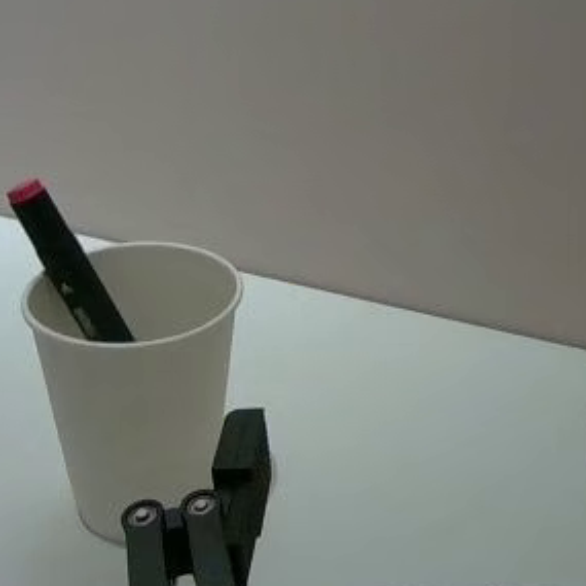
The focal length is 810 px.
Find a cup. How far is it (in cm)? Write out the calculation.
Location: (134, 393)
Endpoints: (51, 412), (229, 363)
Span in the image = √((229 − 51)² + (412 − 363)²) = 185 px
True span ≈ 7.2 cm
Distance = focal length × true span / span in the image = 810 × 7.2 / 185 = 31.5 cm
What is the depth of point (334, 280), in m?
0.569
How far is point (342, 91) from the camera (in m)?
0.515
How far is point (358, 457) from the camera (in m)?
0.417
